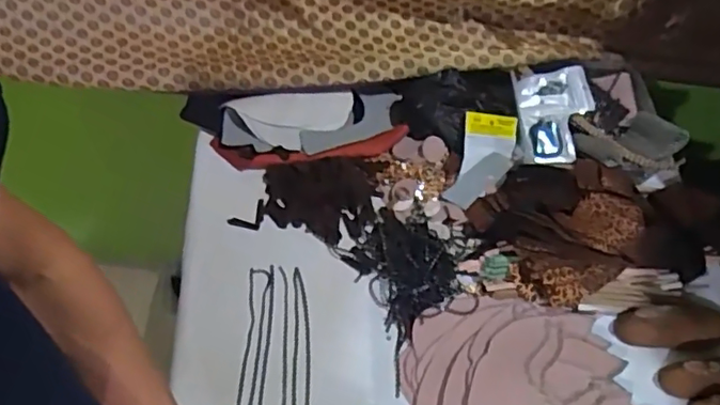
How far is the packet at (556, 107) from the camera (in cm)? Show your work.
Endpoints: (564, 67), (564, 164)
Physical size ≈ 13.8 cm
Size in pixels = 164 - 67 = 97 px
Focal length ≈ 620 px
Distance from the camera = focal length * physical size / size in pixels = 620 * 13.8 / 97 = 88.2 cm
